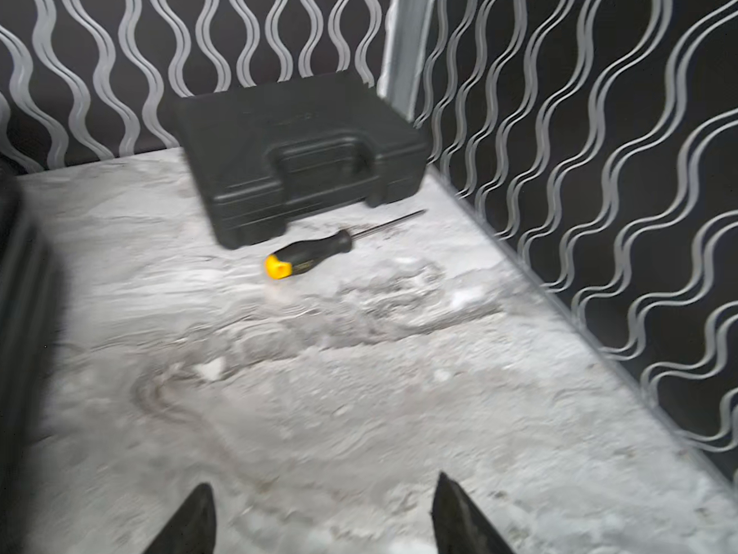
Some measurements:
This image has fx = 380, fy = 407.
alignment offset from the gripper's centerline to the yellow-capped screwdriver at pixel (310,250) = left by 2.4 centimetres, down by 3.5 centimetres
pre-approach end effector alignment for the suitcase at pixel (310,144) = left by 2.8 centimetres, up by 4.1 centimetres
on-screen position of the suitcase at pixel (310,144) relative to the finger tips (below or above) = above
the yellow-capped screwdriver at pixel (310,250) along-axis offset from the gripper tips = 26.2 centimetres
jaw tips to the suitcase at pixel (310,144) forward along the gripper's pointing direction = 34.3 centimetres
